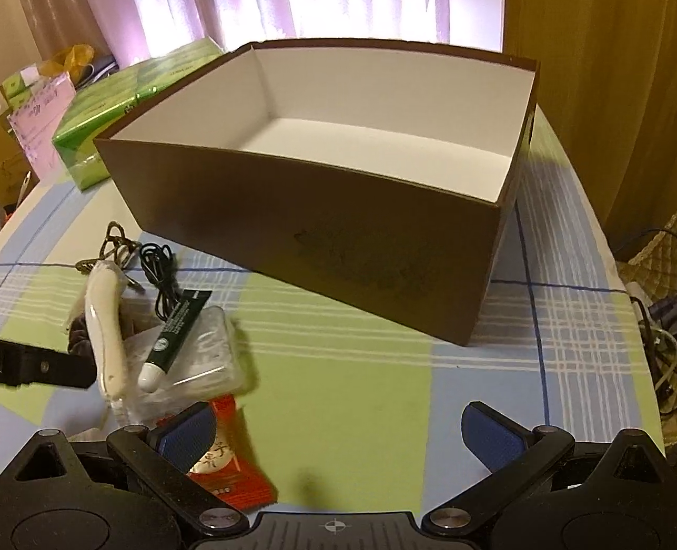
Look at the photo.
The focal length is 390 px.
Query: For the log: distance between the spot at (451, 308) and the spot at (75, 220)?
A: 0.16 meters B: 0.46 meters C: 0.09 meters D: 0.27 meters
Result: B
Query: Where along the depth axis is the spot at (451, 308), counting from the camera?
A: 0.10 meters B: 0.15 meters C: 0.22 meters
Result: C
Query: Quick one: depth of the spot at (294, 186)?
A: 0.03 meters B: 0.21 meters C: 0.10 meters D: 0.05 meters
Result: B
